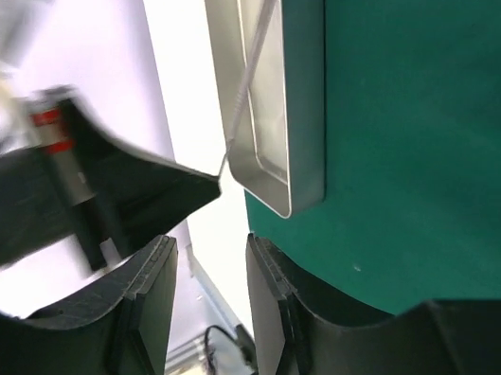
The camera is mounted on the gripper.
Relative to my fingers, the silver tray at 276,153 is on my right.
Along the tool axis, the silver tray at 276,153 sits beyond the tool tip by 13.3 centimeters.
